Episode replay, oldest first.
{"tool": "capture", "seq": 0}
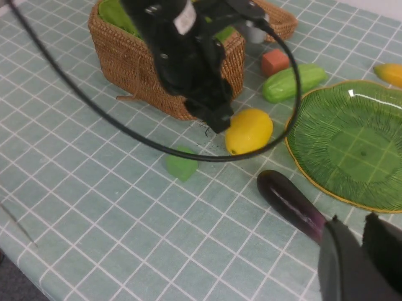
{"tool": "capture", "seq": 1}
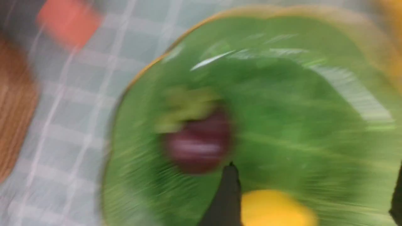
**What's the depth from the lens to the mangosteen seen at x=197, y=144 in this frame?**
0.240 m.

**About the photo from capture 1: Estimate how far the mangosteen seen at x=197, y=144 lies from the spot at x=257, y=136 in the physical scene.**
0.061 m.

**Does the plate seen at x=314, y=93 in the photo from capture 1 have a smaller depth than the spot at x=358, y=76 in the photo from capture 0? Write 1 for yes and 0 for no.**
1

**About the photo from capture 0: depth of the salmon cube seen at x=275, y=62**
0.695 m.

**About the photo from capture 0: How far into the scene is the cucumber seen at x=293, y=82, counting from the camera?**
0.656 m.

